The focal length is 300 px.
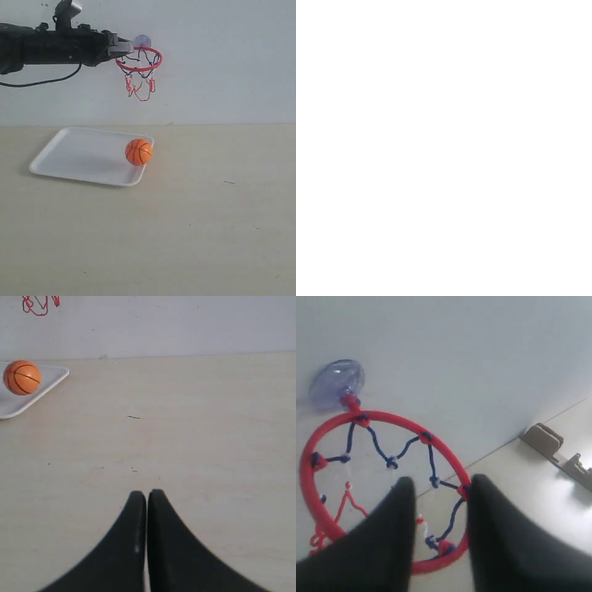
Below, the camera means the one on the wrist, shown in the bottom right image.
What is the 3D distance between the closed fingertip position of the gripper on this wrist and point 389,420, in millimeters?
98

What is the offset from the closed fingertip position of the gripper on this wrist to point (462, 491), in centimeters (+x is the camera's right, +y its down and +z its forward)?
(1.1, 0.4, 7.9)

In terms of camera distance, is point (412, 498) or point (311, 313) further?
point (311, 313)

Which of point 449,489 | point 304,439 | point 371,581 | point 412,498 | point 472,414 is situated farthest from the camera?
point 449,489

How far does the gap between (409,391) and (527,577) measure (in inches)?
8.37

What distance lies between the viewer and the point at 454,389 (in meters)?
0.315

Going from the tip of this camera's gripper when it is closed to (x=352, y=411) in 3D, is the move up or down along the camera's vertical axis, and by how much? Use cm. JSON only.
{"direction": "up", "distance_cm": 4.7}

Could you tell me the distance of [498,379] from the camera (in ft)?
1.313

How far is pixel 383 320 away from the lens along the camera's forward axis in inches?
7.08

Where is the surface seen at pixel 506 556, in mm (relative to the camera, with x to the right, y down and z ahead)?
(13, 24, 66)

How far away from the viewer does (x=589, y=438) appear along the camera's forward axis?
3.342 ft

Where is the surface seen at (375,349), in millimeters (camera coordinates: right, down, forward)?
(-43, -60, 191)

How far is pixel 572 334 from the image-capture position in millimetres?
532

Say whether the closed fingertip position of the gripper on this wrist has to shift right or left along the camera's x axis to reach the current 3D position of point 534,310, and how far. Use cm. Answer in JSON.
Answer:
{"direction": "right", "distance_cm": 10.1}

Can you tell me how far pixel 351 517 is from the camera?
12.47 inches

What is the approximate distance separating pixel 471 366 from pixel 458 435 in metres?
0.134

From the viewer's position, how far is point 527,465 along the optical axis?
0.692m

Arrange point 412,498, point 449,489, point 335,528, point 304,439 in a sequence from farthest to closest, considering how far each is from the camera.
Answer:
point 449,489 > point 304,439 > point 335,528 > point 412,498

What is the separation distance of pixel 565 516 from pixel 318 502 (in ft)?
1.840

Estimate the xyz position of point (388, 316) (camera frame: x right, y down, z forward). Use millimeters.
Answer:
(-34, -77, 180)

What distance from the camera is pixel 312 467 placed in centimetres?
14.7

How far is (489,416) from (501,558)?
418 millimetres

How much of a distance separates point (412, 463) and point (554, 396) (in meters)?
0.563

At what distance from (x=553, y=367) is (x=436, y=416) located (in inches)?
14.37

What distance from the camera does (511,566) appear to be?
62 millimetres

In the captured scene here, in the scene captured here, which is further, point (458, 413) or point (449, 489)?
point (449, 489)

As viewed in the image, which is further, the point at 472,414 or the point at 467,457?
the point at 467,457
